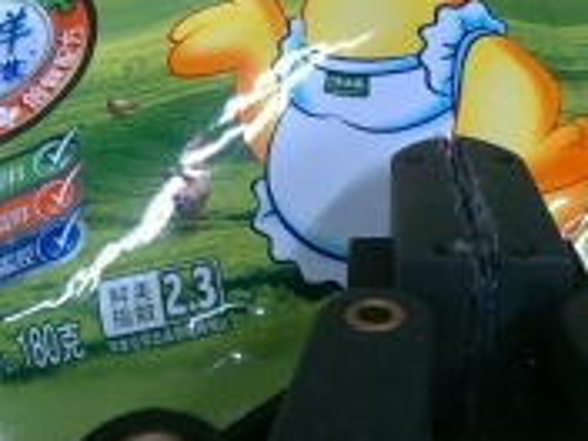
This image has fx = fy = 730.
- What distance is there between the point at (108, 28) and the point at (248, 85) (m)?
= 0.029
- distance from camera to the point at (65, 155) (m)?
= 0.123
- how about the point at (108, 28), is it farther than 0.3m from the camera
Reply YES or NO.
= NO
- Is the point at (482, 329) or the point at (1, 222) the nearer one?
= point at (482, 329)
